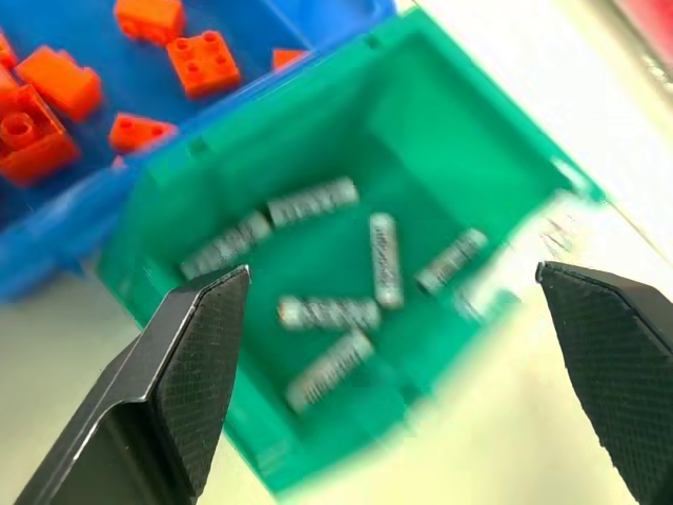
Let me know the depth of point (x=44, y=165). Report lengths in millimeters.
Maybe 191 millimeters.
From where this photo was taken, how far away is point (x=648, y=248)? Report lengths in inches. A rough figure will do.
I'd estimate 10 inches.
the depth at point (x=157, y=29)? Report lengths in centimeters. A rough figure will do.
Roughly 22 centimeters from the viewpoint.
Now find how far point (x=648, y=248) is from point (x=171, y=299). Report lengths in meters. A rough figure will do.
~0.30 meters
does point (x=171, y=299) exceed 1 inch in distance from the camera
yes
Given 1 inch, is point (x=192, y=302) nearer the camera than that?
no
